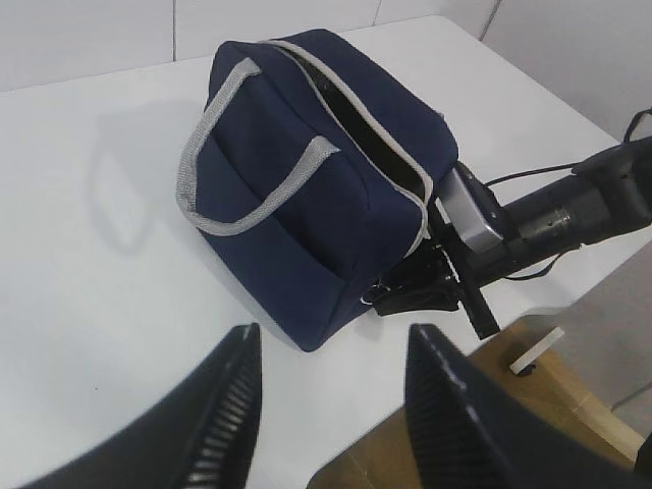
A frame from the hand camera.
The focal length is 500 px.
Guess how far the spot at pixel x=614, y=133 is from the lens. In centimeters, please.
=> The spot at pixel x=614, y=133 sits about 105.6 cm away.
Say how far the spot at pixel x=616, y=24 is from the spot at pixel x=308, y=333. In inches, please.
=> About 36.1 in apart.
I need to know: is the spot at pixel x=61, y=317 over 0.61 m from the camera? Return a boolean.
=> false
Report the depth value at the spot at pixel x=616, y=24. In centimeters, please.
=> The spot at pixel x=616, y=24 sits about 97.9 cm away.
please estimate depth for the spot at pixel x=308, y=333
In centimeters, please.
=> Around 46.8 cm.
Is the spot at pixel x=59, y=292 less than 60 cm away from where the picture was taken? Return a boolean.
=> true
